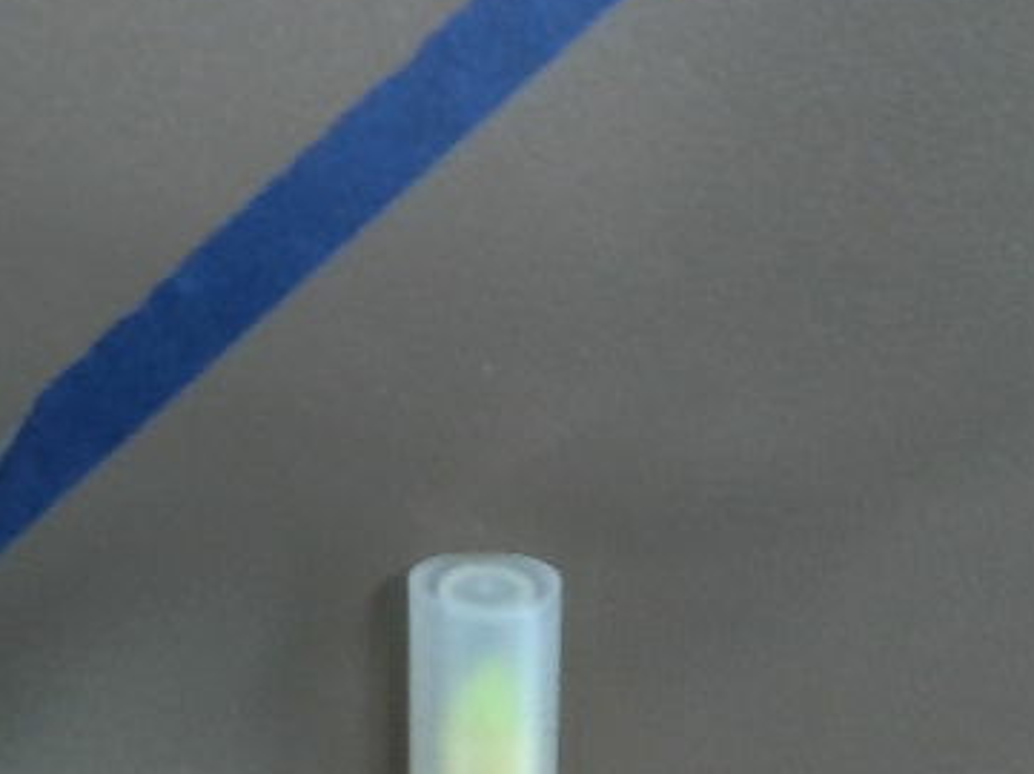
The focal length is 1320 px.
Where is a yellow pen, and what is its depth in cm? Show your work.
Position in the image: (476, 752)
Edges: (408, 759), (557, 759)
Apparent span = 557 − 408 = 149 px
Physical span ≈ 1.6 cm
Depth = focal length × physical span / apparent span = 1320 × 1.6 / 149 = 14.2 cm
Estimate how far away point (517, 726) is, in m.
0.135
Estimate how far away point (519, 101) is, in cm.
13.4
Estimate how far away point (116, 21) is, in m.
0.134
